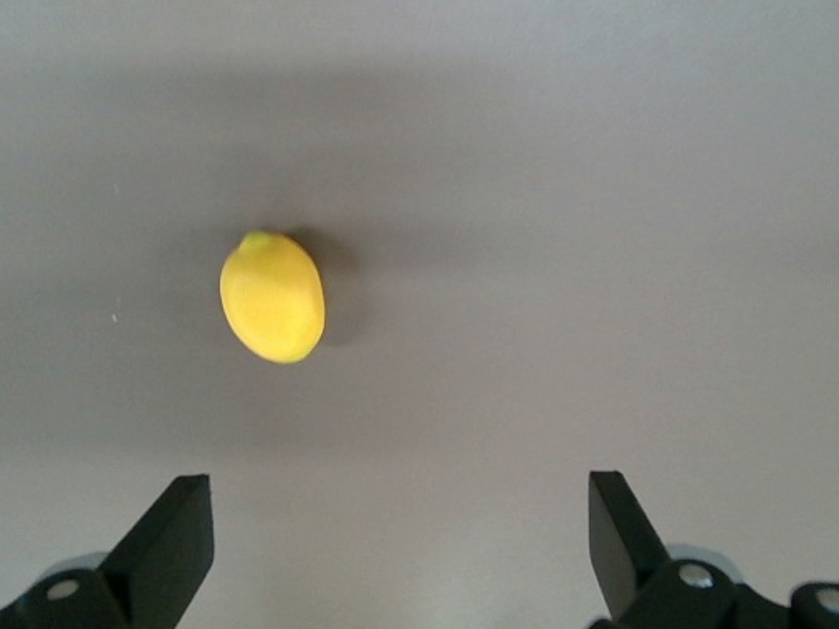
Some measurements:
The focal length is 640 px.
**Question:** Quick one: is the yellow lemon under 200 mm wide?
**Answer:** yes

**Question:** From the camera, how far is the yellow lemon?
**Answer:** Looking through the camera, the yellow lemon is about 403 mm away.

